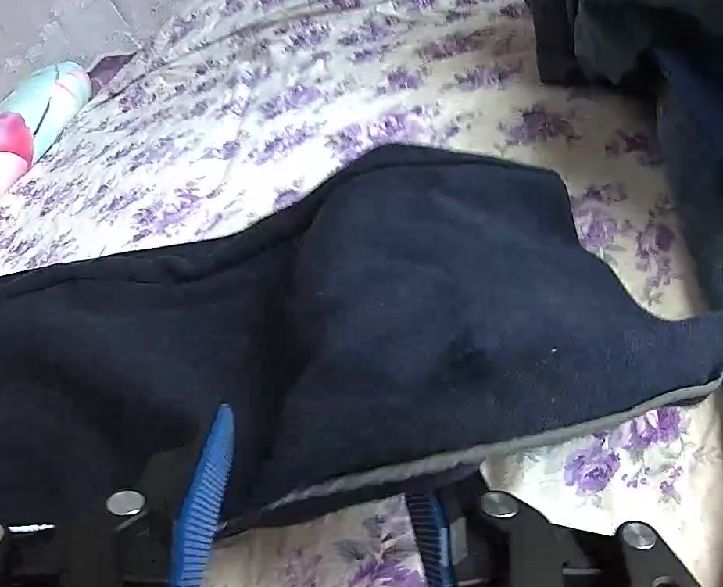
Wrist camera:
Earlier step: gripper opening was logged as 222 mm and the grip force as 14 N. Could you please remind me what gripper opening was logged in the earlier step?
222 mm

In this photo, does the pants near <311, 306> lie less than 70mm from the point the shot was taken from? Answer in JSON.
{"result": false}

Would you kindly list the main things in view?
Dark garment, floral fabric, blue-tipped gripper, pastel-coloured object, other dark cloth

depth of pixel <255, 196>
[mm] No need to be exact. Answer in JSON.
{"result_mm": 310}

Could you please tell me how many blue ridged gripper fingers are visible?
Two blue ridged gripper fingers are visible.

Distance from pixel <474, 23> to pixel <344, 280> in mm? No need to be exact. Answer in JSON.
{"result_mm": 399}

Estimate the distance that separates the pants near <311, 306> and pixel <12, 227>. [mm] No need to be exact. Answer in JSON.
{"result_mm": 555}

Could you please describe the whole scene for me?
A dark piece of clothing lies across a pale fabric printed with purple flowers, with gripper parts along the bottom edge. More dark cloth is at the upper right, and a rounded pink and mint-green object is at the left edge.

